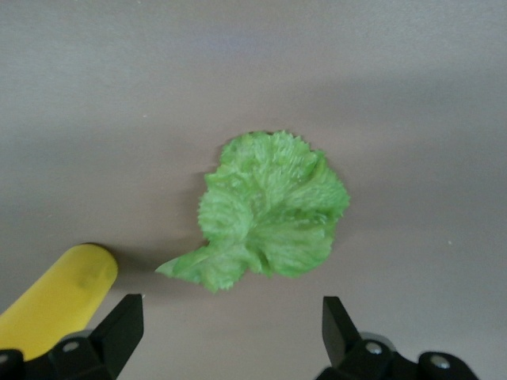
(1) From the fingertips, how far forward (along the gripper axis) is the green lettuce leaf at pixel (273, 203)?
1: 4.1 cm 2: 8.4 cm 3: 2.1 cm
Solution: 2
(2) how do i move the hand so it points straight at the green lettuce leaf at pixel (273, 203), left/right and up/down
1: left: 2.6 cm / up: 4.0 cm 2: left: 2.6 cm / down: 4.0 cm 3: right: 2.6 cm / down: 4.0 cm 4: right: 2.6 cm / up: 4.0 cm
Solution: 4
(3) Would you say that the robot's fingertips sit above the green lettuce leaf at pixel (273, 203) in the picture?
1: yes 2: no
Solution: 2
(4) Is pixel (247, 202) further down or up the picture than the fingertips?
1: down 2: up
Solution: 2
